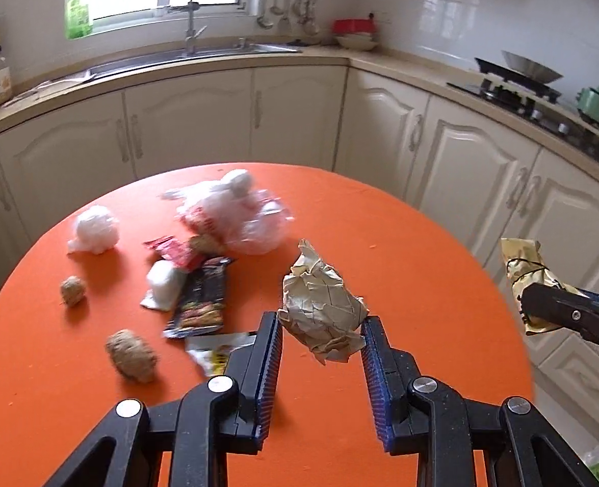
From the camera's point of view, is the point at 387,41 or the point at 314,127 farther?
the point at 387,41

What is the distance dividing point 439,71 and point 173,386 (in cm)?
165.7

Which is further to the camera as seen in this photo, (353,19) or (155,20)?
(353,19)

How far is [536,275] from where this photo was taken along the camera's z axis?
16.1 centimetres

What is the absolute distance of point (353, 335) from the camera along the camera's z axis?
0.11 meters

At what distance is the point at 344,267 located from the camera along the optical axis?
0.33m

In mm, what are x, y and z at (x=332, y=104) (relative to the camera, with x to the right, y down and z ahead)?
(132, -574, 1250)

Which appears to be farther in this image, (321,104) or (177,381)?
(321,104)

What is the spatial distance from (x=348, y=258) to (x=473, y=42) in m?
1.46

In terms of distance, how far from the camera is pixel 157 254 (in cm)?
32.4

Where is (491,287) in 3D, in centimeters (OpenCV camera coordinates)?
(21.3, 5.1, 31.4)

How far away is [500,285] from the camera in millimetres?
977

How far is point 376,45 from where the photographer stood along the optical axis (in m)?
1.59

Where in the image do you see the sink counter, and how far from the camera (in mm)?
[166,70], 792 mm

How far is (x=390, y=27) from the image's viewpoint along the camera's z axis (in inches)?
58.24

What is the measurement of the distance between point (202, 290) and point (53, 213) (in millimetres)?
855

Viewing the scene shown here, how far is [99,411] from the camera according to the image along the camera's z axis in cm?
18.7

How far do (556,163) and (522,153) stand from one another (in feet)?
0.38
